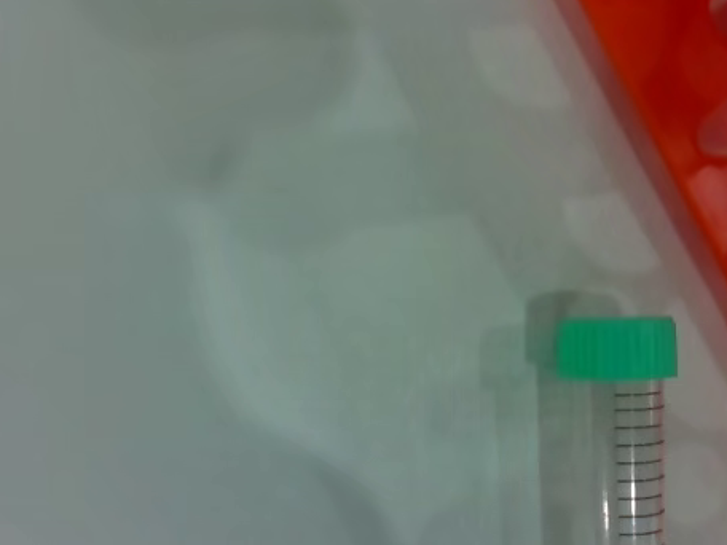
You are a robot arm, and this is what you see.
Is the surface at column 88, row 470 located more distant from the camera compared to the surface at column 561, row 67? True or false? Answer: False
Taking depth into account, what's the distance between the surface at column 88, row 470 and the tube located at column 606, row 520 in centimetres? Answer: 9.7cm
Estimate how far from the lens the tube located at column 606, row 520 is. (Unit: centimetres) Answer: 18.6cm
the depth at the surface at column 192, row 541 in centimetres? Answer: 16.6cm
Check whether the distance from the camera to the surface at column 597, row 37 is below 9cm. True or false? Answer: False
How far is the surface at column 310, row 309 from me, looking through this camera in centimetres? Answer: 17.4cm
For the log: distance between the surface at column 372, row 298 and the surface at column 192, row 541 in centimetres? Answer: 5.3cm
Give the depth of the surface at column 372, row 298 relative to the camera. (Unit: centimetres) Answer: 17.7cm
